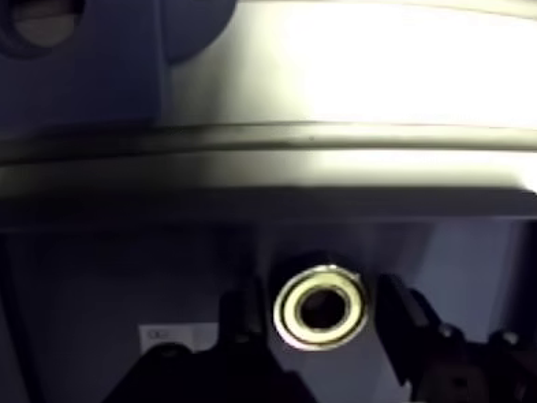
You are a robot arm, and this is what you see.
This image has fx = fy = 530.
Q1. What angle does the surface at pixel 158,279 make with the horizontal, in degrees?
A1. 2

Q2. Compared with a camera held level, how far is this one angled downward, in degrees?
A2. 70

